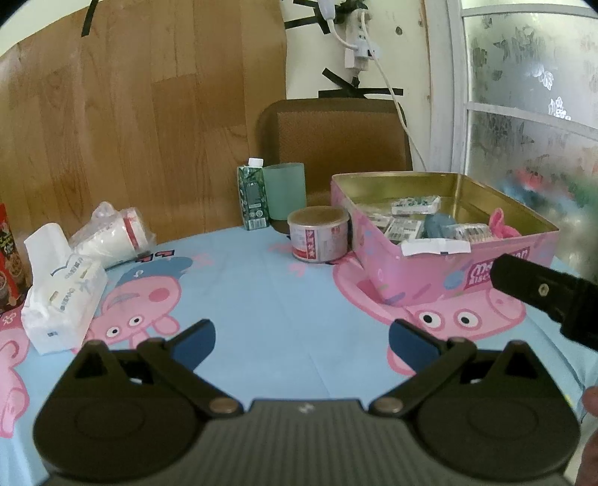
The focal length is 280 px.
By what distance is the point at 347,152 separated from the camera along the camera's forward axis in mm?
556

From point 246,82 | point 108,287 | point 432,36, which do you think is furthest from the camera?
point 432,36

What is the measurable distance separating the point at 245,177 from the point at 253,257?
0.160 meters

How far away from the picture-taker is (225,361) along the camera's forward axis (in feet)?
0.731

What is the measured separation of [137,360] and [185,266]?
328mm

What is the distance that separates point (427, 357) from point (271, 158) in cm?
49.9

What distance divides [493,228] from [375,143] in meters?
0.346

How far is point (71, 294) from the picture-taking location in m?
0.236

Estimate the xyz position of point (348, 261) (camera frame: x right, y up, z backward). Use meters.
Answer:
(0.054, -0.008, -0.356)

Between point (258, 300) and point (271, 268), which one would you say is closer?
point (258, 300)

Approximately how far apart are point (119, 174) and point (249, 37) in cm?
35.7

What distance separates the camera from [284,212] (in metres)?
0.501

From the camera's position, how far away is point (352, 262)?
351 mm

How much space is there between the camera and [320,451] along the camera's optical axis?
43 mm

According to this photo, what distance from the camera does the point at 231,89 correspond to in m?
0.434

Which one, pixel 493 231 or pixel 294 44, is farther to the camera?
pixel 294 44

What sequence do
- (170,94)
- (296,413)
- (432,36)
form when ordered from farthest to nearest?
(432,36)
(170,94)
(296,413)

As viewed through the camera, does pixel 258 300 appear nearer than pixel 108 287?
Yes

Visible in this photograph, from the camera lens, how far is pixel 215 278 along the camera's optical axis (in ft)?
1.118

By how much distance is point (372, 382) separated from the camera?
19.8cm

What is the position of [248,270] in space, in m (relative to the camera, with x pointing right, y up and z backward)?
(-0.076, -0.020, -0.356)

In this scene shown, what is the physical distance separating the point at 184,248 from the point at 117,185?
201mm

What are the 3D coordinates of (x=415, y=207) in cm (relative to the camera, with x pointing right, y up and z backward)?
(16.8, 7.3, -40.2)
